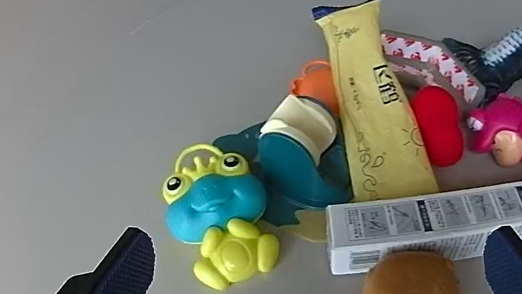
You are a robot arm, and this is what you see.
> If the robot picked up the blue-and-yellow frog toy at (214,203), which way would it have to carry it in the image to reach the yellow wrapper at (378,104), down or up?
Up
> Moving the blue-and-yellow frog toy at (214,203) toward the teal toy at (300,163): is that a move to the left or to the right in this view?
Right
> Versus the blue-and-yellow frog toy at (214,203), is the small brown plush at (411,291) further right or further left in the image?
Right
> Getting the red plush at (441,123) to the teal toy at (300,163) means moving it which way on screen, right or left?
Left
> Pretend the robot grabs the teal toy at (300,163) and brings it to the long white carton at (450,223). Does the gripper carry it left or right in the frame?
Right
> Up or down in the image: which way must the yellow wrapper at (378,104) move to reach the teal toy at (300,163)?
Down
